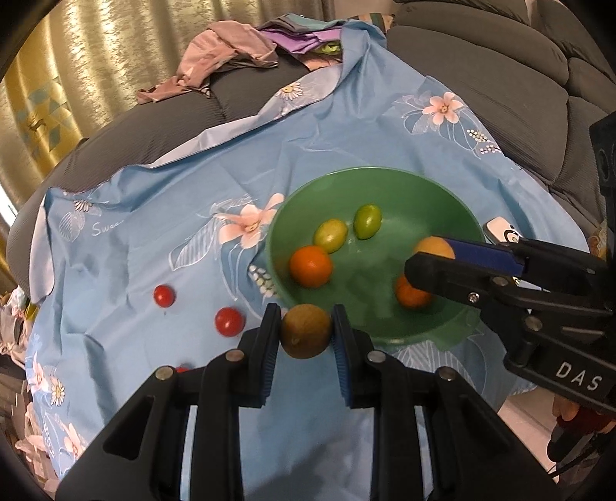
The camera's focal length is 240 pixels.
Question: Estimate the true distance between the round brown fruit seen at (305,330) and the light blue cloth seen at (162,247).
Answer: 317 mm.

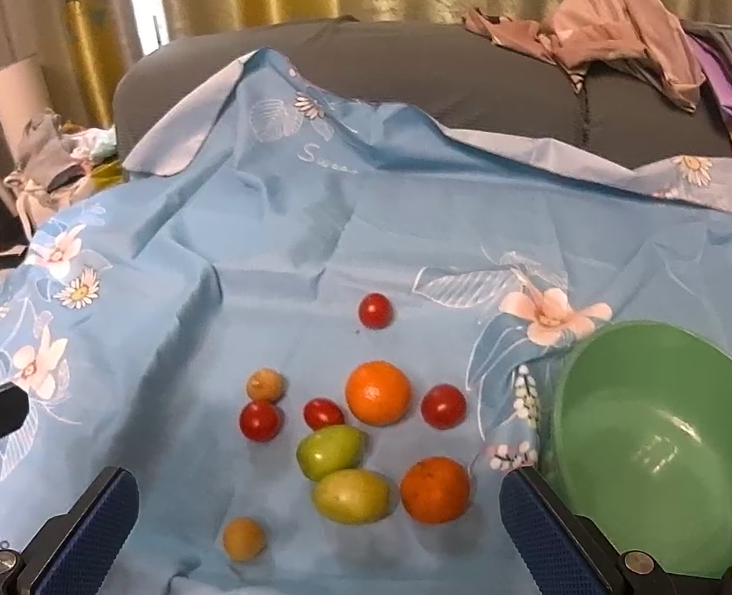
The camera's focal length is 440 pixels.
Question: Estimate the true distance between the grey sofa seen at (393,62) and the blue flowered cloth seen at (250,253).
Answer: 367 mm.

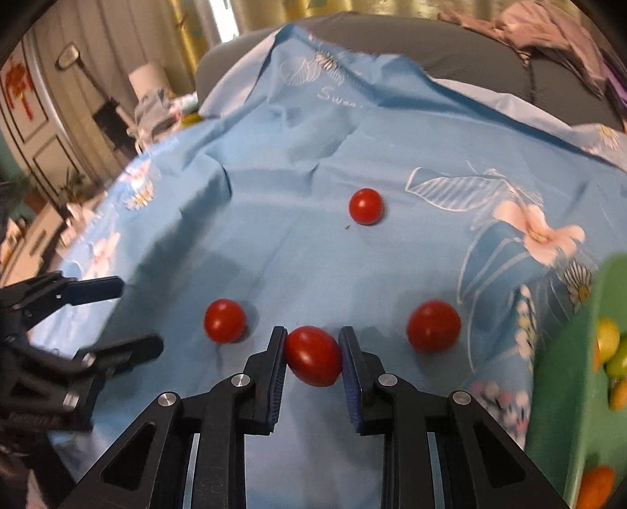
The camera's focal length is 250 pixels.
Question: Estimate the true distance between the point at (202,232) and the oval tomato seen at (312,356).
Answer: 179 mm.

